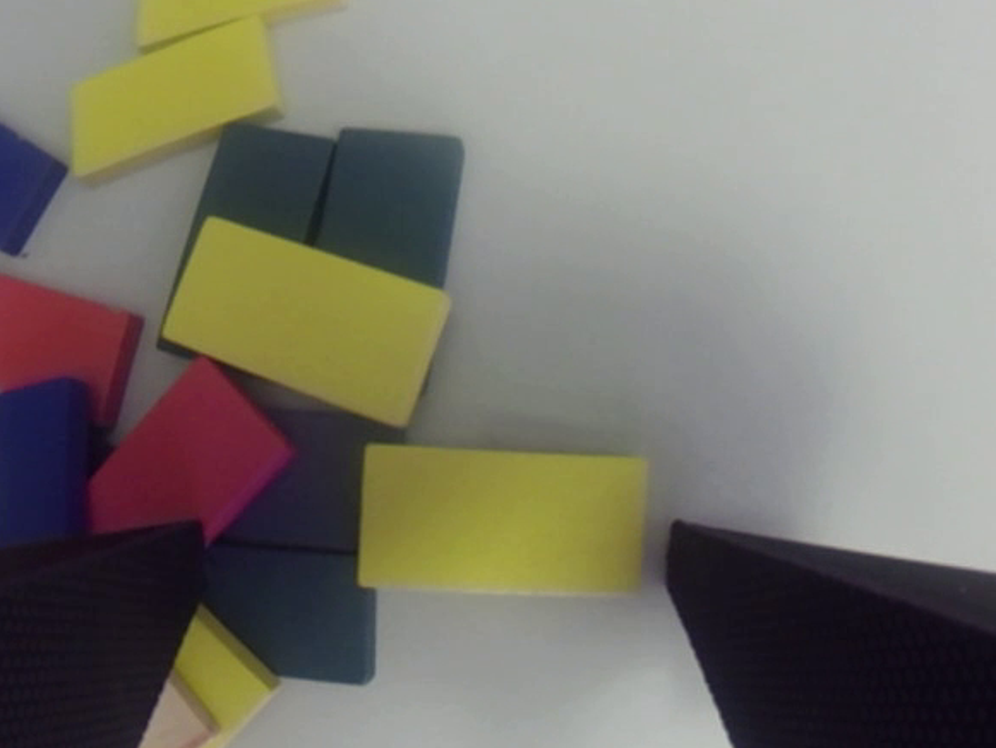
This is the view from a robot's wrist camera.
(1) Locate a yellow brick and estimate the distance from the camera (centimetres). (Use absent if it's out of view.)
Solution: column 503, row 518, 11.2cm
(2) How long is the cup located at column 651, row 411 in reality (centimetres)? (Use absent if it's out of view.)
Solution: absent
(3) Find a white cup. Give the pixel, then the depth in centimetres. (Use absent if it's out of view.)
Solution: absent
